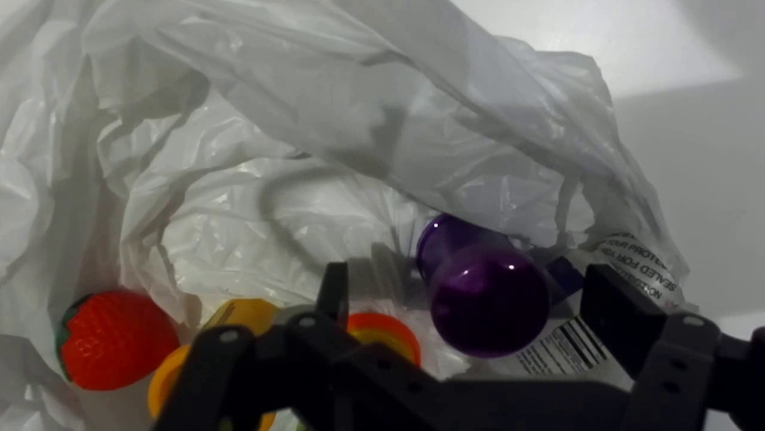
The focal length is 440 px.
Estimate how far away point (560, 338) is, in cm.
17.7
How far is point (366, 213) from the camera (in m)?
0.202
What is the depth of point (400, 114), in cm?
16.3
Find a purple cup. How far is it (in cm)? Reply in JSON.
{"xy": [490, 305], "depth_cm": 16.2}
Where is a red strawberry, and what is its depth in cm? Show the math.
Location: (116, 340)
Edge pixels: (91, 294), (136, 381)
Size in the image = sqrt((136 - 91)^2 + (381 - 294)^2) = 98 px
Actual size: about 4.4 cm
Distance from the camera = focal length * actual size / size in the image = 440 * 4.4 / 98 = 19.8 cm
